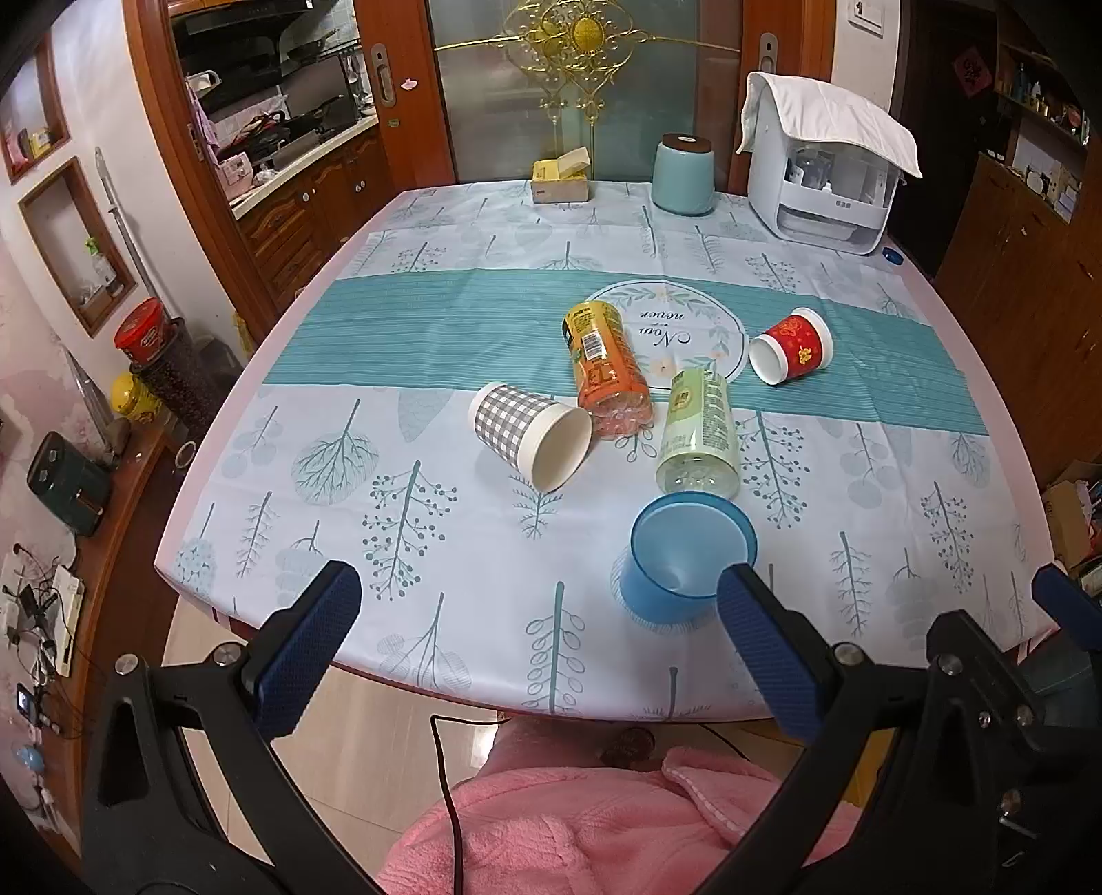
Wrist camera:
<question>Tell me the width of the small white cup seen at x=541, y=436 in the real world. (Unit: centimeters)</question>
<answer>6.0 cm.</answer>
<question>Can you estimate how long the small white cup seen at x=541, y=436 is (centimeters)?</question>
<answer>10.5 cm.</answer>
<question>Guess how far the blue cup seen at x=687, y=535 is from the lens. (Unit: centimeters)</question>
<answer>22.5 cm.</answer>
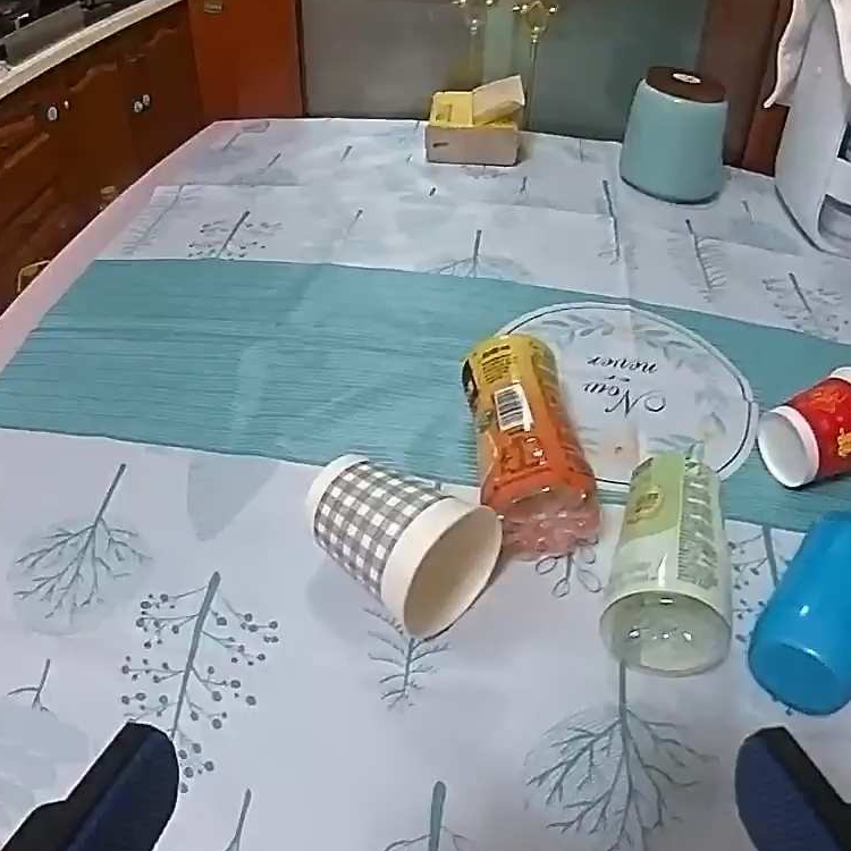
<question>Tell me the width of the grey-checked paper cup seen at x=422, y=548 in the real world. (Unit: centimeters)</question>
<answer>6.0 cm.</answer>
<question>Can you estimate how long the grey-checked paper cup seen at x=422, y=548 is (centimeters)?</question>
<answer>10.5 cm.</answer>
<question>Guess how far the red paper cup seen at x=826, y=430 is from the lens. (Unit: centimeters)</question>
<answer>40.8 cm.</answer>
